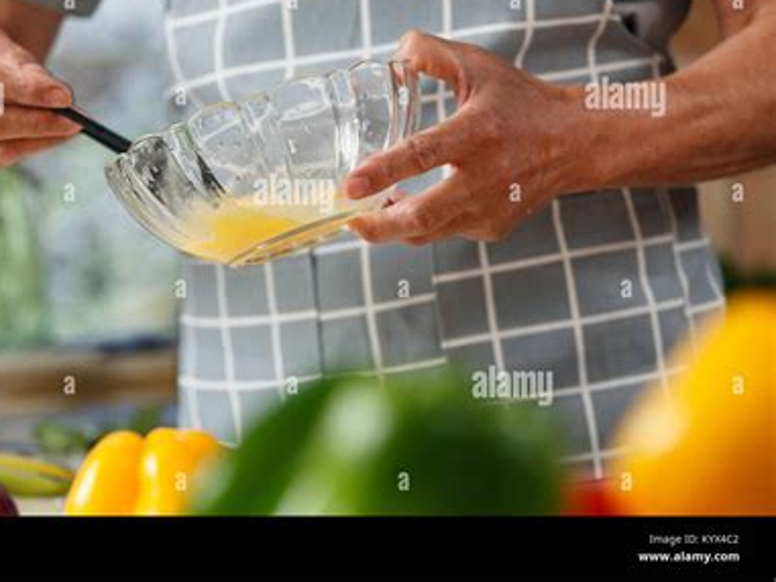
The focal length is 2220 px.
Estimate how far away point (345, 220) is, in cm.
133.2
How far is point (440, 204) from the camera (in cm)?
136.3
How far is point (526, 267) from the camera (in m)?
1.558
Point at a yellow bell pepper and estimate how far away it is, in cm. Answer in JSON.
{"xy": [141, 473], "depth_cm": 118.8}
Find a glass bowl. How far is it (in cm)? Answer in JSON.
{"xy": [265, 163], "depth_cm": 131.0}
